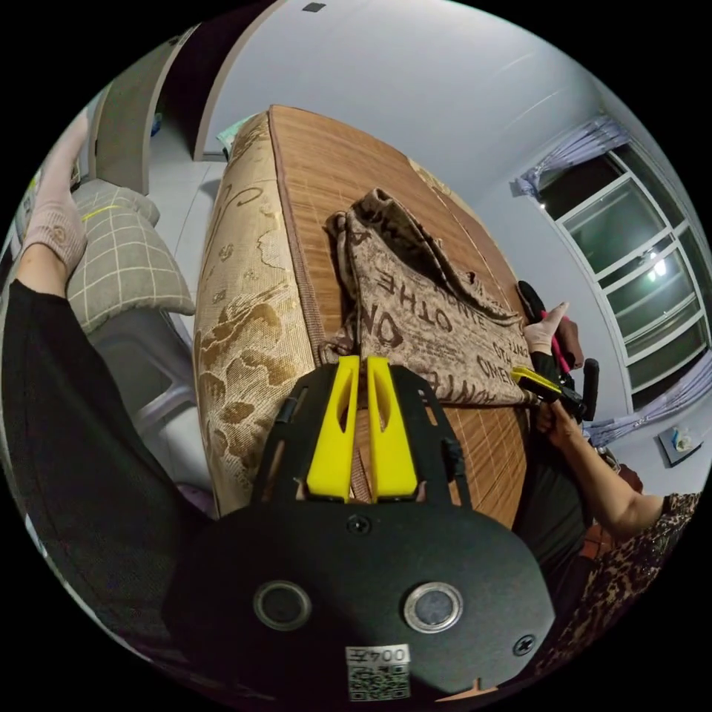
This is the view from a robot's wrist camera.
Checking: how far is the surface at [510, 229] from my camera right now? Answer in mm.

approx. 2042 millimeters

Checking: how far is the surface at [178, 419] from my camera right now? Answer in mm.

approx. 610 millimeters

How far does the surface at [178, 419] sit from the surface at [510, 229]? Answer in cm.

approx. 371.4 centimeters

